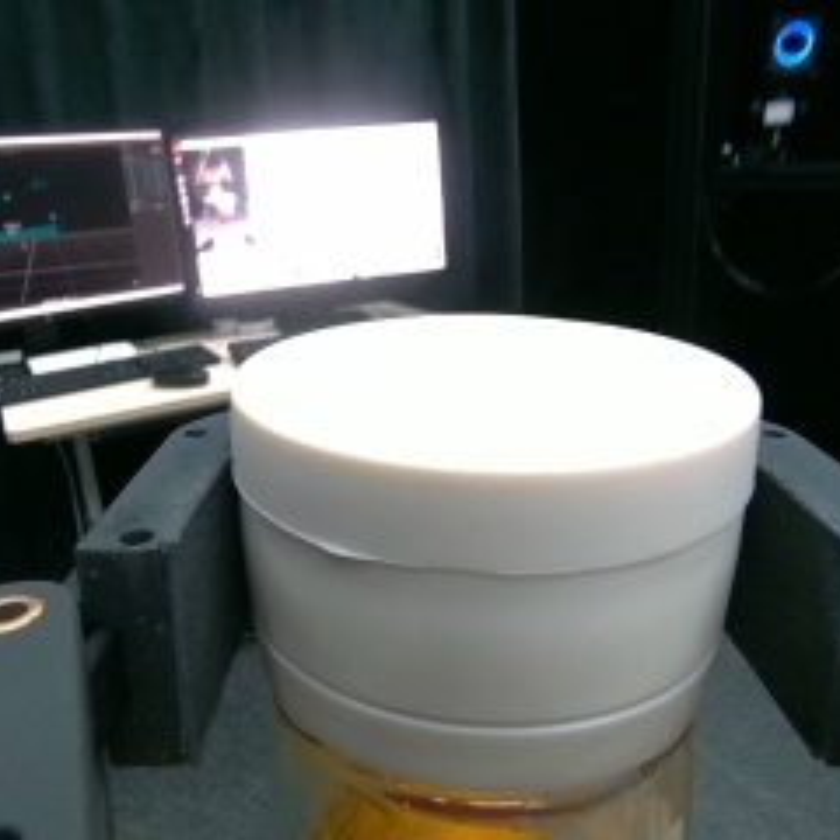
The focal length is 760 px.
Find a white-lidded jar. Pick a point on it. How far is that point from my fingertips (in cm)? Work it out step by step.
Where the fingertips would meet: at (467, 464), depth ≈ 11.2 cm
White-lidded jar: at (495, 463), depth ≈ 6.2 cm
Forward = object depth − fingertip depth = 6.2 − 11.2 = -5.0 cm
Right of the fingertips ≈ -0.3 cm
Down from the fingertips ≈ -0.3 cm
Straight-line distance = √(forward² + right² + down²) = √((-5.0)² + (-0.3)² + (-0.3)²) = 5.0 cm
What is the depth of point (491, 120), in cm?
218.3
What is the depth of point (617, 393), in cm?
7.7
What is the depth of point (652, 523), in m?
0.064
